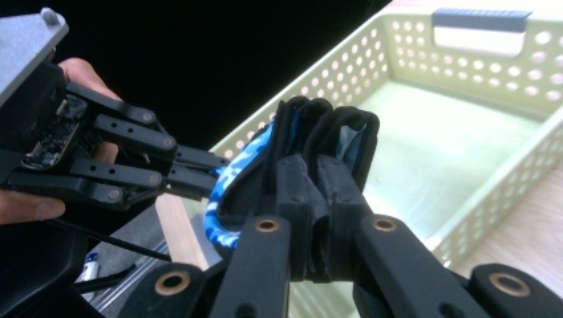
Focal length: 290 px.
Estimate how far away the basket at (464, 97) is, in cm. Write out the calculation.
Physical span ≈ 21.8 cm
Edges: (343, 41), (512, 210)
Span in the image = √((512 − 343)² + (210 − 41)²) = 239 px
Distance from the camera = focal length × physical span ÷ span in the image = 290 × 21.8 ÷ 239 = 26.5 cm
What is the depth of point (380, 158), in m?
0.29
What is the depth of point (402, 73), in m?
0.34
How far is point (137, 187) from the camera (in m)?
0.18
